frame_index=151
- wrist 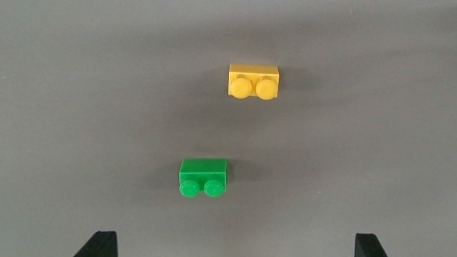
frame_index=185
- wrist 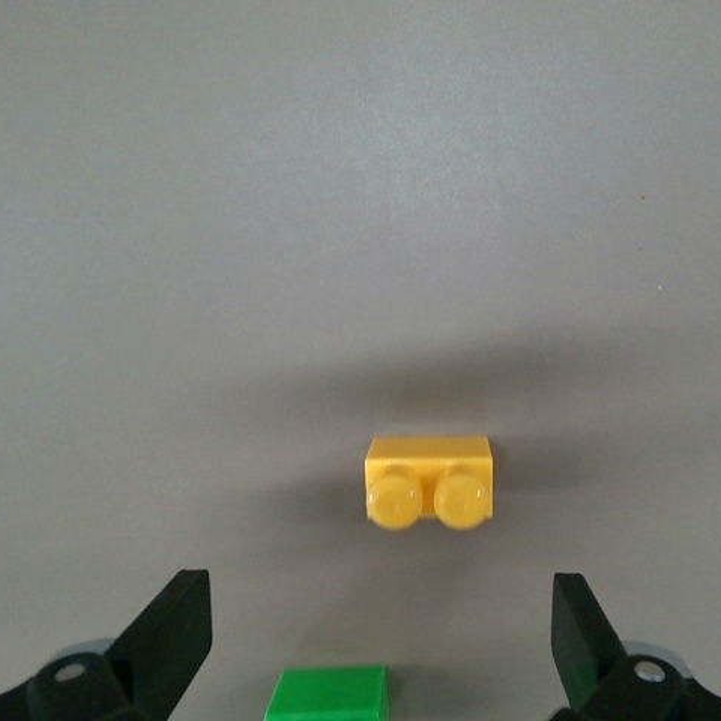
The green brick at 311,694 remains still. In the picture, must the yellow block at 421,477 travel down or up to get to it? down
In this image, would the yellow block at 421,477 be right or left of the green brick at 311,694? right
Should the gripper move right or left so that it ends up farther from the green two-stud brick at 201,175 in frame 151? right
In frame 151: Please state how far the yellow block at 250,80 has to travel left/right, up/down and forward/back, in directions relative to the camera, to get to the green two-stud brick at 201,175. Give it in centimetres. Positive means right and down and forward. (-6.8, +12.7, +4.6)
